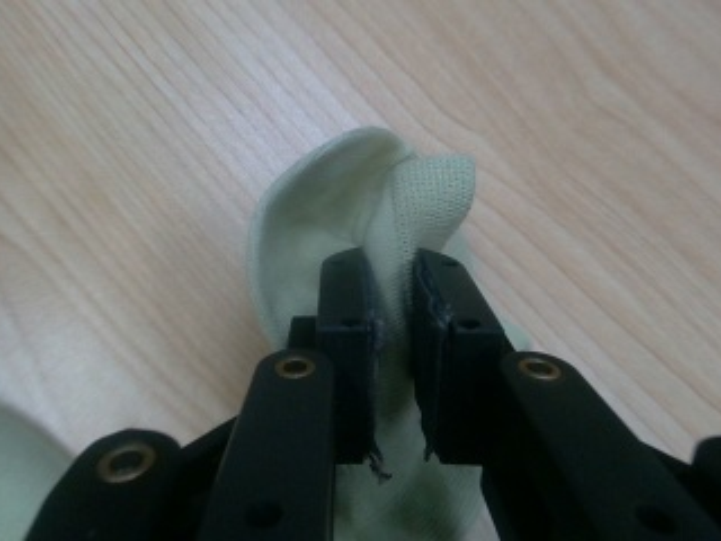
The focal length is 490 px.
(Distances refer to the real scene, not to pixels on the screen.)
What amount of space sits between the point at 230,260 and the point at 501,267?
7.7 centimetres

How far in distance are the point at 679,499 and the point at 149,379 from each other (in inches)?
4.11

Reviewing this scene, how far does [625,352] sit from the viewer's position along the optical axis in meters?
0.14

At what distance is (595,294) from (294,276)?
95mm

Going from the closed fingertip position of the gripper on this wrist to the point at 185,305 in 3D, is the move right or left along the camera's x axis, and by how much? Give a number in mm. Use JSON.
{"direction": "left", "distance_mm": 48}

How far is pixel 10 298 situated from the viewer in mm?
113

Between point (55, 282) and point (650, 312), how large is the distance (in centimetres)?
16.7

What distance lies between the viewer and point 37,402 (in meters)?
0.11

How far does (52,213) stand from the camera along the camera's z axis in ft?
0.40

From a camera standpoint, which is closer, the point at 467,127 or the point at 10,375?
the point at 10,375

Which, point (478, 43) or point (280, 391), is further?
point (478, 43)

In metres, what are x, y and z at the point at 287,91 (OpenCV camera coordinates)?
(-0.023, -0.055, 0.150)

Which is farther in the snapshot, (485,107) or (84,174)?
(485,107)

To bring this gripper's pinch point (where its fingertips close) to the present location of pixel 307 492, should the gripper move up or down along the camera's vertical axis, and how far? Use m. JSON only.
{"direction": "down", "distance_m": 0.016}

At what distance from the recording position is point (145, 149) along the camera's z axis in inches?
5.26

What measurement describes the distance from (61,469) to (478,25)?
184mm

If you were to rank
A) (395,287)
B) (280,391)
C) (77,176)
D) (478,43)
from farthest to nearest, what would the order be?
(478,43)
(77,176)
(395,287)
(280,391)

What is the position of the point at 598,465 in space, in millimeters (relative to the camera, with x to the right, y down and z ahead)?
(26, 21, 54)

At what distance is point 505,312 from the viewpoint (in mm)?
141

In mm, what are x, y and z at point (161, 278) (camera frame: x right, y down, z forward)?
(-51, 2, 123)

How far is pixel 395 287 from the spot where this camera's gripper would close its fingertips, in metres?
0.01

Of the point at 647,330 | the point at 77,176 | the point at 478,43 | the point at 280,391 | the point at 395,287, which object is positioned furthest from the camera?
the point at 478,43

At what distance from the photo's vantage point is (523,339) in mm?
136

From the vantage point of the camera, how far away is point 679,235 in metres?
0.17

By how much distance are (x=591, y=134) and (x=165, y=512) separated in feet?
0.56

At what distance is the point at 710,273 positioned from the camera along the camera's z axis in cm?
16.2

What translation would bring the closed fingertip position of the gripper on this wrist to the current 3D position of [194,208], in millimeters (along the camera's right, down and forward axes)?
(-49, -23, 18)
